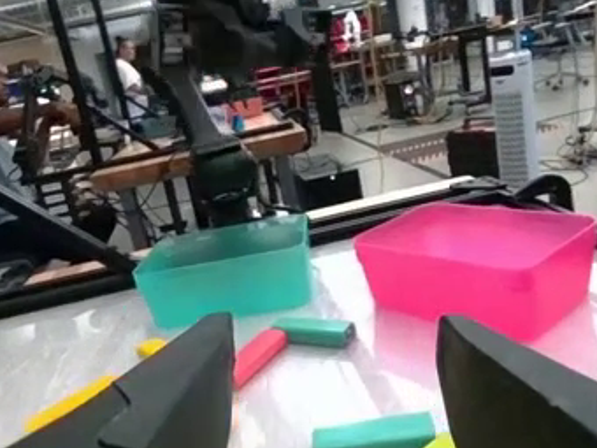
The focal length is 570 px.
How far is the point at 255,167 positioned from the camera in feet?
2.378

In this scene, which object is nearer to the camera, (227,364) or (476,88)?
(227,364)

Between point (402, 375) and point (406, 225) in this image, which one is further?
point (406, 225)

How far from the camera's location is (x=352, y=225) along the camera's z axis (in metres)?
0.806

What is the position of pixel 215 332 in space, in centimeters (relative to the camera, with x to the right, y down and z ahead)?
(-1.4, 1.8, 9.2)

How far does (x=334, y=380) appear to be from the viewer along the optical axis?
1.421 feet

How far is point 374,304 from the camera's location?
553 mm

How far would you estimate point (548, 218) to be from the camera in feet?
1.711

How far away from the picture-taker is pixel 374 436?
344 mm

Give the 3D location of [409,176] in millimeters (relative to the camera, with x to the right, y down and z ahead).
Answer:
(595, -251, 3087)

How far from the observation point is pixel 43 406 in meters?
0.482

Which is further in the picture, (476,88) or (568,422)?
(476,88)

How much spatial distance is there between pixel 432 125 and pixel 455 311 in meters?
3.652

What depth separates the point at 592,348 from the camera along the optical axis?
0.412 meters

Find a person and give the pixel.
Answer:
[2,122]

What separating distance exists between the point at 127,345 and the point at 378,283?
0.265m

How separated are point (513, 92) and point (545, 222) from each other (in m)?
2.106

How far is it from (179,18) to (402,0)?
410.0 centimetres
